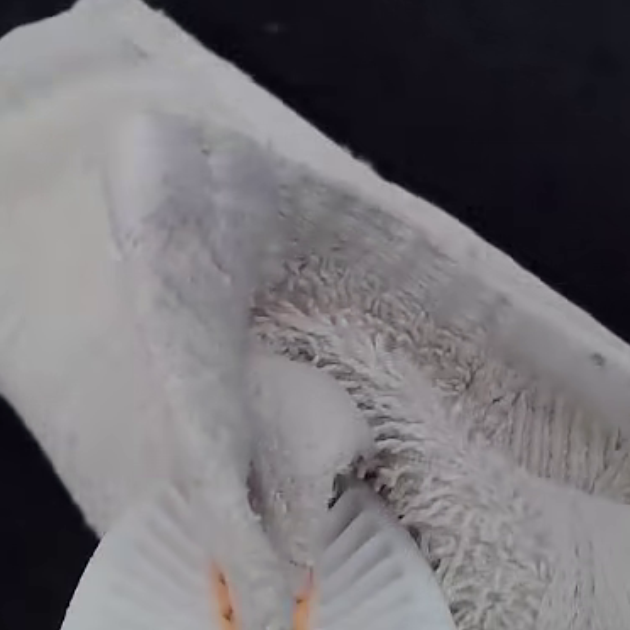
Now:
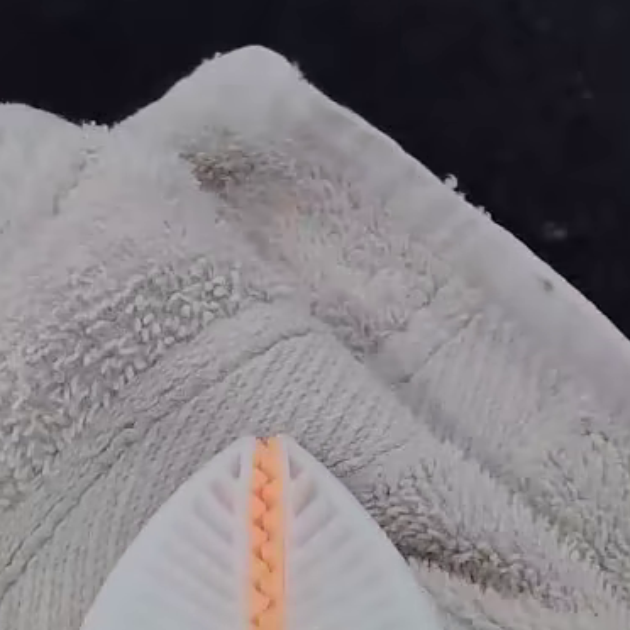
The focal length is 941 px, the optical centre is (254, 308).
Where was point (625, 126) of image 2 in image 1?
out of view
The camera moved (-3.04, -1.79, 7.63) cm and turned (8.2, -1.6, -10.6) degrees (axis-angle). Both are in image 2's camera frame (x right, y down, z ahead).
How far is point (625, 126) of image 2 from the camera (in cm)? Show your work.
In image 1: out of view, so can't triangulate
Depth ≈ 17.6 cm
